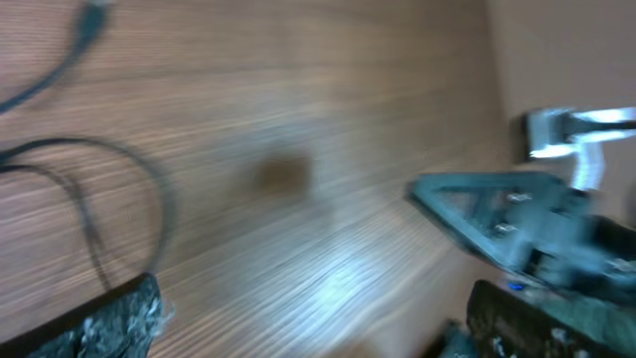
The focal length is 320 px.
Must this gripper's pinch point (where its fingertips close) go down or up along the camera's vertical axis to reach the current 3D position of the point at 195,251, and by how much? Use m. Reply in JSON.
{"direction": "down", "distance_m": 0.020}

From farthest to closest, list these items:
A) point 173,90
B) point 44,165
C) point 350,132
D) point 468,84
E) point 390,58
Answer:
point 468,84, point 390,58, point 350,132, point 173,90, point 44,165

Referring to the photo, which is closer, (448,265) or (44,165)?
(44,165)

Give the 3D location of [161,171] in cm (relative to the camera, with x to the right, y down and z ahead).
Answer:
(-11.3, -0.6, 23.0)

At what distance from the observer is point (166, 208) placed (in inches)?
9.11

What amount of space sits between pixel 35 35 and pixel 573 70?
2.512 ft

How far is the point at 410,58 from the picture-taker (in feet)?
1.489

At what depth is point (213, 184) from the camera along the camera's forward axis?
25.5 cm

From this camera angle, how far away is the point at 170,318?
22.9 cm

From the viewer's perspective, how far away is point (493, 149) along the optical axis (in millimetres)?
635

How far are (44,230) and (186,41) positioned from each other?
0.525 ft

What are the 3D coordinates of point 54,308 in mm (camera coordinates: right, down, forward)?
(-155, 76, 187)

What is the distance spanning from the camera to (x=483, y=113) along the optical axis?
613 millimetres

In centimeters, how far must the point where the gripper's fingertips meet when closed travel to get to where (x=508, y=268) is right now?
15.8

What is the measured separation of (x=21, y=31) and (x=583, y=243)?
1.179 ft

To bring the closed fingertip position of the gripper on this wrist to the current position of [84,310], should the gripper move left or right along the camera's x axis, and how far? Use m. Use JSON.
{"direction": "left", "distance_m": 0.049}

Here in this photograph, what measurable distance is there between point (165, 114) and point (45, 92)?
6.8 centimetres

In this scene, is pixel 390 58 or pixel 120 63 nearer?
pixel 120 63

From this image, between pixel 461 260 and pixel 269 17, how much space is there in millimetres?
459

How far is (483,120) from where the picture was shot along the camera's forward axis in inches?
24.08

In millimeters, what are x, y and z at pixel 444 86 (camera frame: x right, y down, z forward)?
(203, -151, 516)

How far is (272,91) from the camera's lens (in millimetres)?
297

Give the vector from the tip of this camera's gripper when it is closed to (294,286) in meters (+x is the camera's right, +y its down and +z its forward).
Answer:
(-0.022, 0.067, 0.208)

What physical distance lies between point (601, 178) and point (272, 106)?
660mm

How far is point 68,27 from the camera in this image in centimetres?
19.8

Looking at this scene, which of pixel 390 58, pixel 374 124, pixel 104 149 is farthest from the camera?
pixel 390 58

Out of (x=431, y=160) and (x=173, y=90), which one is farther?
(x=431, y=160)
